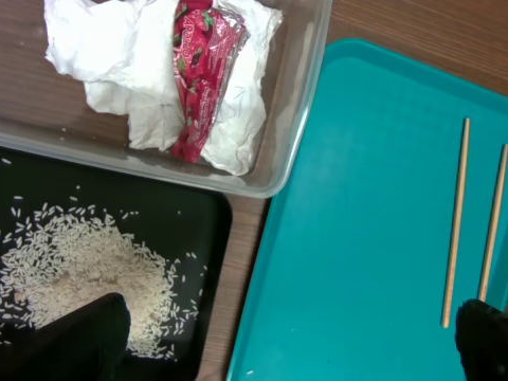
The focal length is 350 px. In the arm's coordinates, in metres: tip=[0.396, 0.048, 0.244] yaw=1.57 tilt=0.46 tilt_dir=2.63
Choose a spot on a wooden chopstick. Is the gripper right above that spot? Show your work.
Wooden chopstick: pixel (466, 130)
Going straight down, the gripper lands at: (232, 212)
Error right in the image ≈ 0.261 m
Error up in the image ≈ 0.089 m
Image right, in the arm's axes = (cos(yaw), sin(yaw)) = (cos(1.57), sin(1.57)) = (0.001, 1.000)
Image up, in the arm's axes = (-sin(yaw), cos(yaw)) = (-1.000, 0.001)
Move = error right · image right + error up · image up = 0.261 · (0.001, 1.000) + 0.089 · (-1.000, 0.001) = (-0.089, 0.261) m
Goal = tip + move = (0.396, 0.048) + (-0.089, 0.261) = (0.307, 0.309) m
Length of the move = √((-0.089)² + 0.261²) = 0.276 m
Lined up (within 0.02 m)? 0.276 ≥ 0.02, so no
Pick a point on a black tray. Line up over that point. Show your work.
Black tray: pixel (42, 179)
Going straight down, the gripper lands at: (232, 212)
Error right in the image ≈ -0.162 m
Error up in the image ≈ 0.031 m
Image right, in the arm's axes = (cos(yaw), sin(yaw)) = (cos(1.57), sin(1.57)) = (0.001, 1.000)
Image up, in the arm's axes = (-sin(yaw), cos(yaw)) = (-1.000, 0.001)
Move = error right · image right + error up · image up = -0.162 · (0.001, 1.000) + 0.031 · (-1.000, 0.001) = (-0.031, -0.162) m
Goal = tip + move = (0.396, 0.048) + (-0.031, -0.162) = (0.365, -0.114) m
Length of the move = √((-0.031)² + (-0.162)²) = 0.165 m
Already lined up (within 0.02 m)? 0.165 ≥ 0.02, so no
